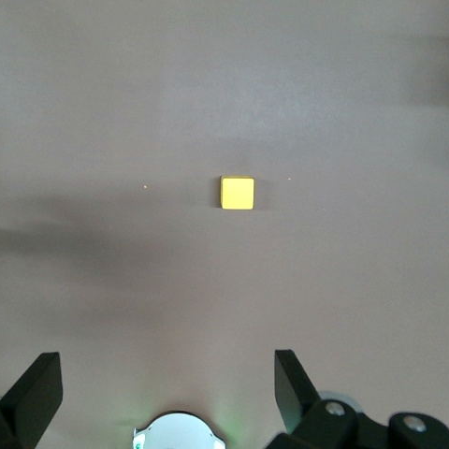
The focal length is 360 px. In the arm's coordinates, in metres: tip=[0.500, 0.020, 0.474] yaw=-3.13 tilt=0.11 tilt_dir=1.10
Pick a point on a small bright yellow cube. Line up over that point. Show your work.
Small bright yellow cube: at (237, 187)
Spot straight below the gripper: (197, 201)
Gap right in the picture: about 0.063 m
Gap up in the picture: about 0.029 m
Picture right, in the arm's axes = (cos(yaw), sin(yaw)) = (cos(-3.13), sin(-3.13)) = (-1.000, -0.012)
Picture up, in the arm's axes = (-sin(yaw), cos(yaw)) = (0.012, -1.000)
Move = gap right * picture right + gap up * picture up = 0.063 * (-1.000, -0.012) + 0.029 * (0.012, -1.000) = (-0.063, -0.030) m
New position = tip + move = (0.500, 0.020) + (-0.063, -0.030) = (0.437, -0.010) m
Length of the move = sqrt((-0.063)^2 + (-0.030)^2) = 0.070 m
Lined up before the move (within 0.02 m)? 0.070 >= 0.02, so no
